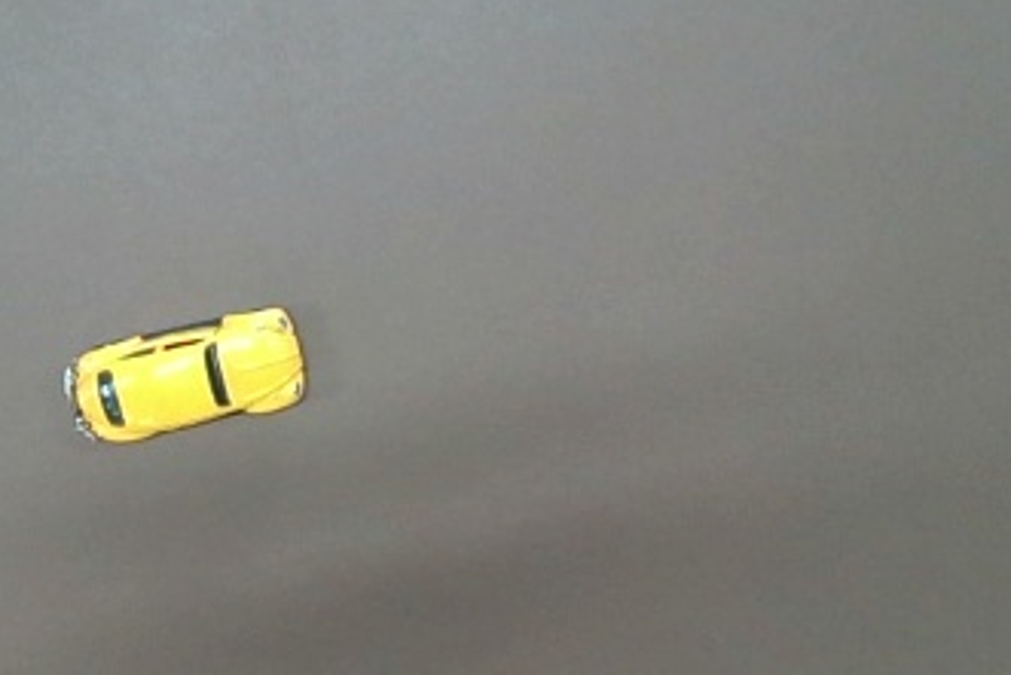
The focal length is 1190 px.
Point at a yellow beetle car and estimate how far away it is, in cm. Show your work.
Position in the image: (187, 371)
Edge pixels: (70, 402), (304, 353)
Size in pixels = sqrt((304 - 70)^2 + (402 - 353)^2) = 239 px
Actual size ≈ 11.0 cm
Distance = focal length * actual size / size in pixels = 1190 * 11.0 / 239 = 54.8 cm
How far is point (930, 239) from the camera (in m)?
0.559
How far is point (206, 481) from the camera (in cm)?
57.5
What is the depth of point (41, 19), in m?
0.537
